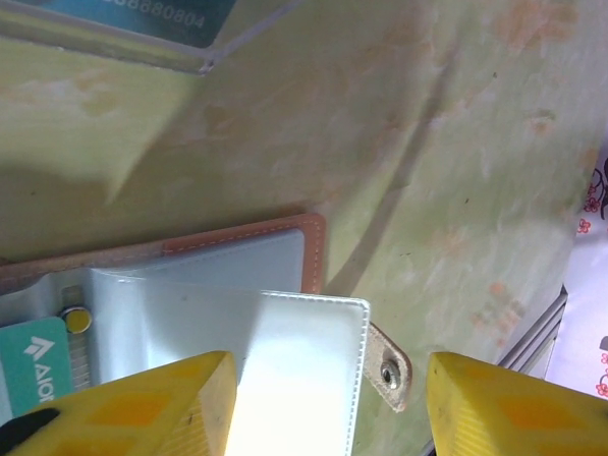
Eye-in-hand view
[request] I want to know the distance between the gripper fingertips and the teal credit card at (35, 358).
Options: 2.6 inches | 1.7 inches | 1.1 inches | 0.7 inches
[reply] 2.6 inches
